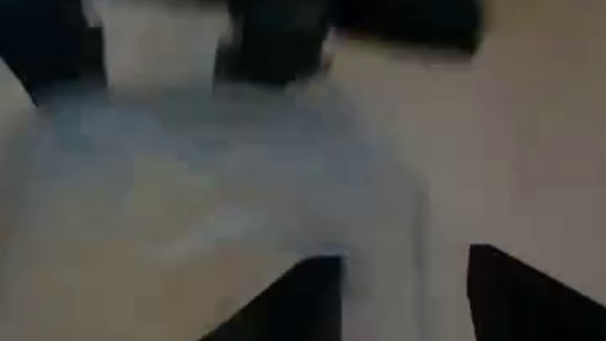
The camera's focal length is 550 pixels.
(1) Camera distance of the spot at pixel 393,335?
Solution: Roughly 0.23 m from the viewpoint.
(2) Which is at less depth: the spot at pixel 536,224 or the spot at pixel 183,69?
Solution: The spot at pixel 536,224 is in front.
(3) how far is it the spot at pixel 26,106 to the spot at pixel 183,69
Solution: It comes to 0.09 m.
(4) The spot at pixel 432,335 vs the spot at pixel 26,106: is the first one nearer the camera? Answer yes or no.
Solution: yes
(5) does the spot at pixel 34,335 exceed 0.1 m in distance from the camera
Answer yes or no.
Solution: yes
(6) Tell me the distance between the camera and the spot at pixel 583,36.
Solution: Close to 0.31 m.
